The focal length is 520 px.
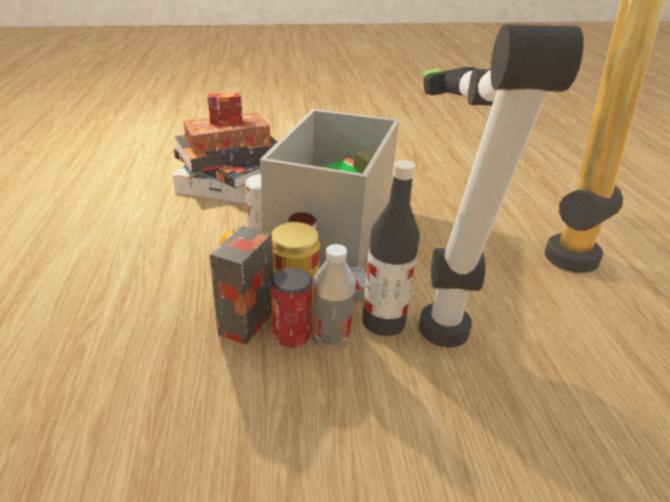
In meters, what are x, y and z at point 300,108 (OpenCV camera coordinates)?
(-0.124, -0.512, 1.858)

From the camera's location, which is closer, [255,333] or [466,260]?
[466,260]

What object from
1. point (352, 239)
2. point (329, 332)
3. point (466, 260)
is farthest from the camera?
point (352, 239)

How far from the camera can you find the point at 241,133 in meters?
1.248

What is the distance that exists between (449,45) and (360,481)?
2522 mm

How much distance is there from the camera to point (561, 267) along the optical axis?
1.087 meters

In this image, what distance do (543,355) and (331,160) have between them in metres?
0.630

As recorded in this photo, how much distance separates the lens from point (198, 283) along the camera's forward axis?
0.991m

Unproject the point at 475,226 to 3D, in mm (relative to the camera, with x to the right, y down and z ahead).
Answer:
(189, -33, 727)

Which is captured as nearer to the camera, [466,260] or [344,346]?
[466,260]

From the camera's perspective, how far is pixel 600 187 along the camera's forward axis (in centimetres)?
100.2

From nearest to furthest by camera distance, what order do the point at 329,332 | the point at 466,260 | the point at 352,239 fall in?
the point at 466,260, the point at 329,332, the point at 352,239

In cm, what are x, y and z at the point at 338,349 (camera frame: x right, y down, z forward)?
(0.5, 16.2, 86.0)

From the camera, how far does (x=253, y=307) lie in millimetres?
847

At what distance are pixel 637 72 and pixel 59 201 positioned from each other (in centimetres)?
123.0

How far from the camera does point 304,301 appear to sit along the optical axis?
81.2cm

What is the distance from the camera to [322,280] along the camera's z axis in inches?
31.33

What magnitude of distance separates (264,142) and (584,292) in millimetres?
778

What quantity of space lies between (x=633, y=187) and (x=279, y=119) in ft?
3.464

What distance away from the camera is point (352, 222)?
967 mm

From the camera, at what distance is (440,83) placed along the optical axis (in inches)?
43.08

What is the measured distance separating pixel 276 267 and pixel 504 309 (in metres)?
0.425
